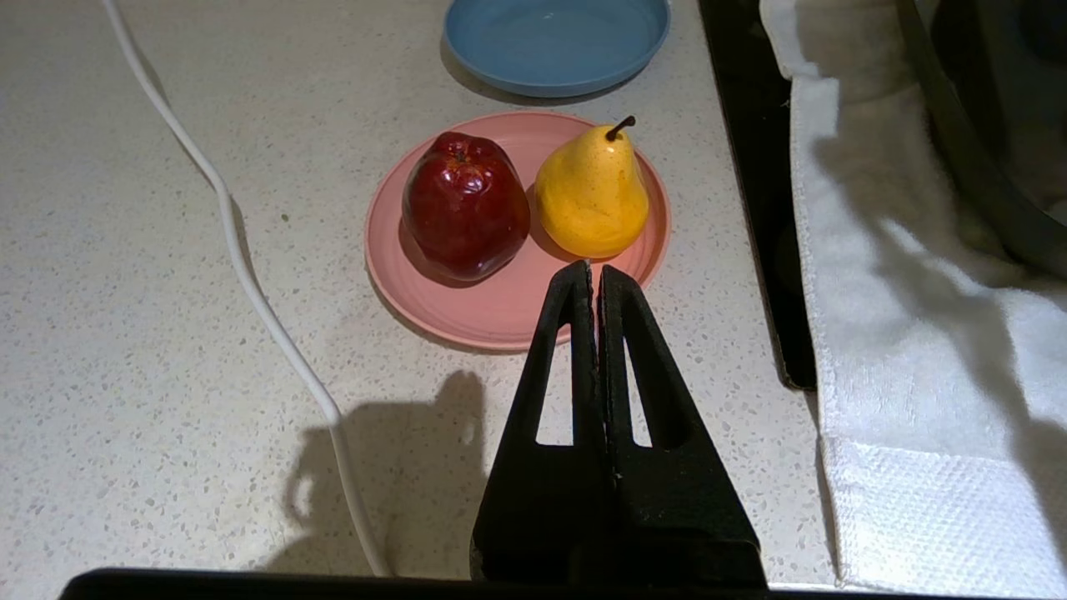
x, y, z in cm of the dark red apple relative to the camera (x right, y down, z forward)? (-3.6, -5.8, 28.1)
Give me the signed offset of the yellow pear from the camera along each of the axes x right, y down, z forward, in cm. (3.1, -6.7, 29.5)
